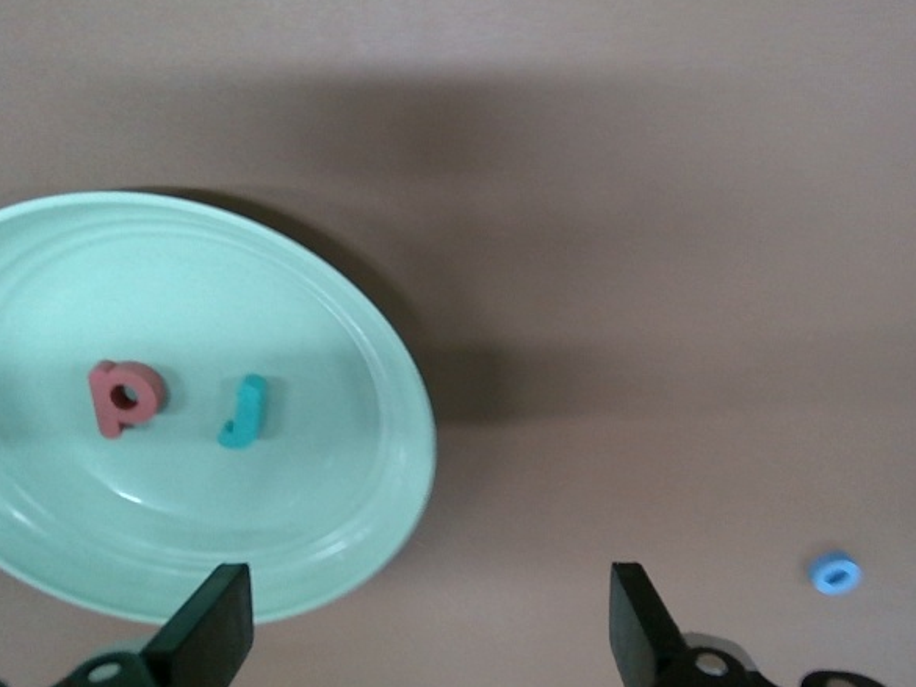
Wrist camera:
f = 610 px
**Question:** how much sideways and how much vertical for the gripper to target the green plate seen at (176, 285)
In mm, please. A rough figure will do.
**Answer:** left by 96, then up by 79

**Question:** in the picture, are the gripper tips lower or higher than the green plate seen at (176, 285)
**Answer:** lower

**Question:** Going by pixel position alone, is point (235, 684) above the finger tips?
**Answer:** no

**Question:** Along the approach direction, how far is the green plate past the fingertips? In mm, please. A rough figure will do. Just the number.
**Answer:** 61

